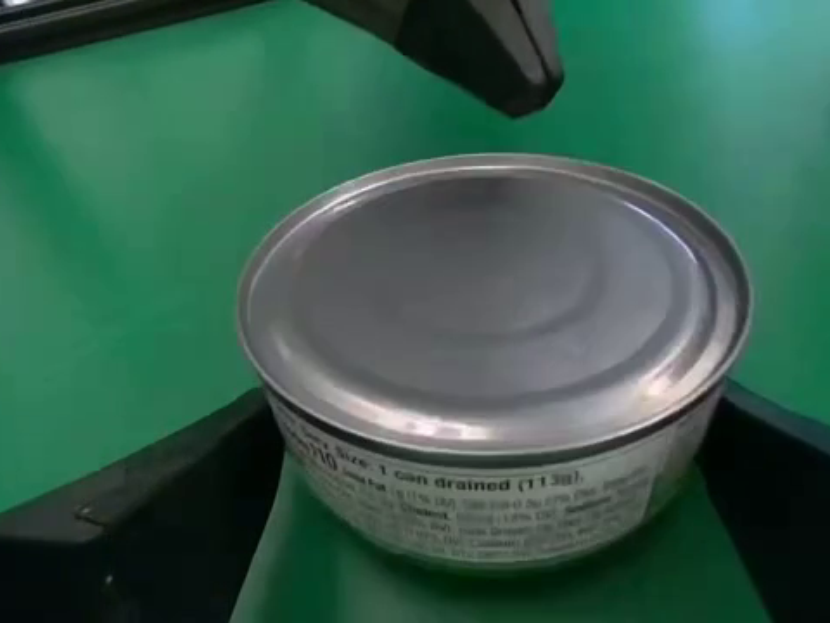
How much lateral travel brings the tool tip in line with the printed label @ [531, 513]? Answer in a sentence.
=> The horizontal offset in the image from the tool tip to the printed label @ [531, 513] is 0.3 centimeters to the right.
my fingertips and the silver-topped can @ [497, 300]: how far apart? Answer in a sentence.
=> The silver-topped can @ [497, 300] is located 3.0 centimeters from the end effector's fingertips.
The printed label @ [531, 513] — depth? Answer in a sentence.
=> As far as I can tell, the printed label @ [531, 513] is 7.6 centimeters from the camera.
